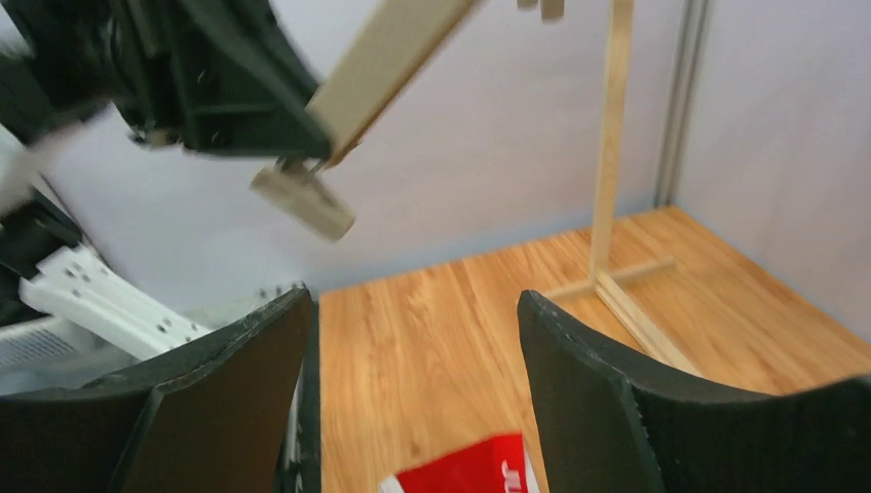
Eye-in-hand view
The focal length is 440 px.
For alignment with the red fabric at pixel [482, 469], what lateral step should the arm take? Measure in mm. 63 right
What's the depth to the red fabric? Measure in mm. Leave out the unit. 494
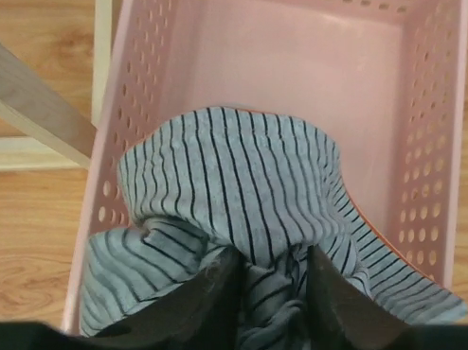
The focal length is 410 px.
For alignment with the pink basket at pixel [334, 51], what lateral step should the arm take? Measure in mm. 41 right
What's the depth to the pink basket? Measure in mm. Leave out the unit. 333
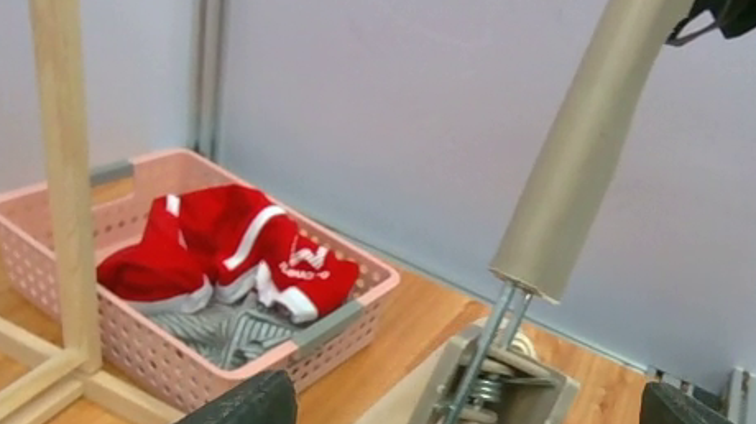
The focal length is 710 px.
For alignment with the pink basket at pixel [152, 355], what lateral step should the arm take? Measure in mm. 239 left
What's the depth to the pink basket? Measure in mm. Leave out the unit. 526
